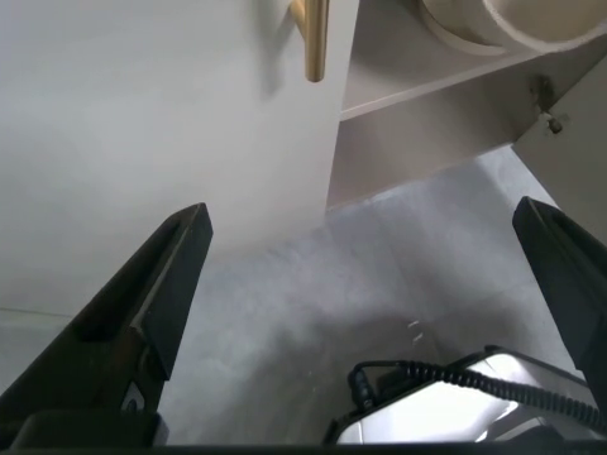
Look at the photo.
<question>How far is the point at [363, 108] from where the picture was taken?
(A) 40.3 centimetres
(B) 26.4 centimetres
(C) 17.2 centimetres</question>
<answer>A</answer>
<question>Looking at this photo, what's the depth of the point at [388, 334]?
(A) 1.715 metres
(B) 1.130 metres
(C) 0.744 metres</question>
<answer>C</answer>
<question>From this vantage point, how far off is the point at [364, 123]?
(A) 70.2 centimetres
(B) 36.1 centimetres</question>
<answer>A</answer>
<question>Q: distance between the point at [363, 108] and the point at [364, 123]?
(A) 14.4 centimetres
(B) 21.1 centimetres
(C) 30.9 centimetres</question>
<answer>C</answer>
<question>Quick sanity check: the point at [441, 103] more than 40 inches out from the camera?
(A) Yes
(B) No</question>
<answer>B</answer>
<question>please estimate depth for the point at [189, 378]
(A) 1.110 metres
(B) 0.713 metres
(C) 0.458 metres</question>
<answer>B</answer>
